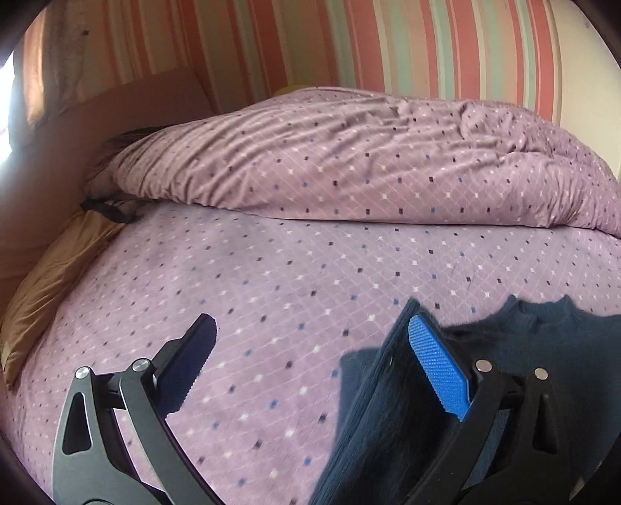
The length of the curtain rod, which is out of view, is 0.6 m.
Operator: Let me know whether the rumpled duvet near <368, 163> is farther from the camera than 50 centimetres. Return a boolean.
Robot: False
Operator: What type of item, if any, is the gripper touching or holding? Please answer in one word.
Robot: Clothing
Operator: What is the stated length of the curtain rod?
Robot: The stated length of the curtain rod is 0.6 m.
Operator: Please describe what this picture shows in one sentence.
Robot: The picture shows a two-fingered gripper over a bed with pink, patterned bedding, with a dark blue garment at the lower right and a striped surface in the background.
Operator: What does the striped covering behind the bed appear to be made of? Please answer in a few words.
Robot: Woven fabric
